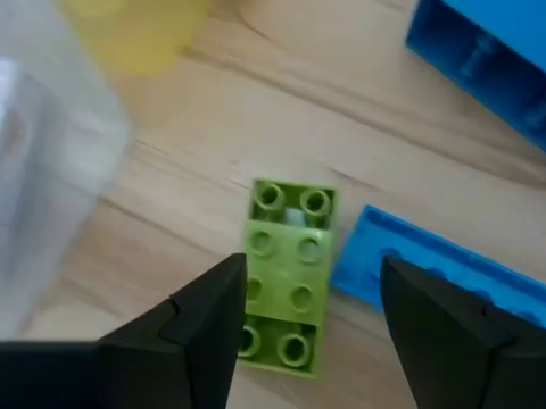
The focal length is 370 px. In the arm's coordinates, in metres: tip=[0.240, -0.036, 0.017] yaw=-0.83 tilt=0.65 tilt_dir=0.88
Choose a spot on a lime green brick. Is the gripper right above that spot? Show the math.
Lime green brick: at (288, 276)
Where the gripper would land: (316, 272)
Offset right in the image ≈ -0.010 m
Offset up in the image ≈ -0.002 m
Image right, in the arm's axes = (cos(yaw), sin(yaw)) = (cos(-0.83), sin(-0.83)) = (0.675, -0.738)
Image up, in the arm's axes = (-sin(yaw), cos(yaw)) = (0.738, 0.675)
Move = offset right × image right + offset up × image up = -0.010 × (0.675, -0.738) + (-0.002) × (0.738, 0.675) = (-0.008, 0.006) m
Goal = tip + move = (0.240, -0.036) + (-0.008, 0.006) = (0.232, -0.030) m
Length of the move = √((-0.008)² + 0.006²) = 0.010 m
Lined up (within 0.02 m)? 0.010 < 0.02, so yes
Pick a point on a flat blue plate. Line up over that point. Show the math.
Flat blue plate: at (464, 266)
Where the gripper would land: (316, 272)
Offset right in the image ≈ 0.052 m
Offset up in the image ≈ 0.002 m
Image right, in the arm's axes = (cos(yaw), sin(yaw)) = (cos(-0.83), sin(-0.83)) = (0.675, -0.738)
Image up, in the arm's axes = (-sin(yaw), cos(yaw)) = (0.738, 0.675)
Move = offset right × image right + offset up × image up = 0.052 × (0.675, -0.738) + 0.002 × (0.738, 0.675) = (0.037, -0.037) m
Goal = tip + move = (0.240, -0.036) + (0.037, -0.037) = (0.277, -0.073) m
Length of the move = √(0.037² + (-0.037)²) = 0.052 m
Already lined up (within 0.02 m)? 0.052 ≥ 0.02, so no
